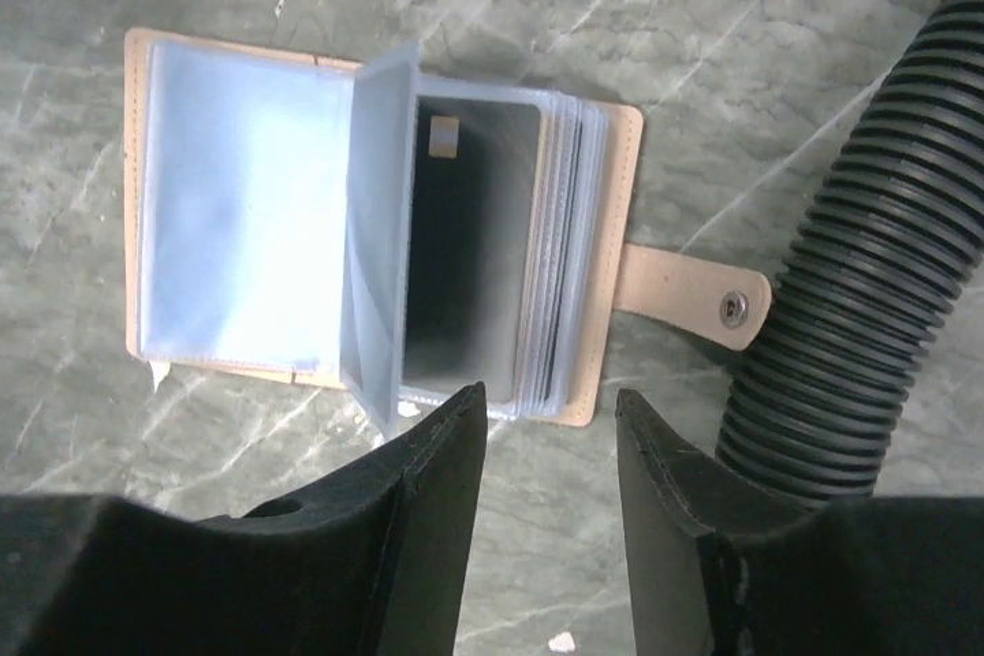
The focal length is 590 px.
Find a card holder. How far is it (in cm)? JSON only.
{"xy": [377, 208], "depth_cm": 14.9}
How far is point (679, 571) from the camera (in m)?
0.061
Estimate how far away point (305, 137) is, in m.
0.177
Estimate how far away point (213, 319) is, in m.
0.187
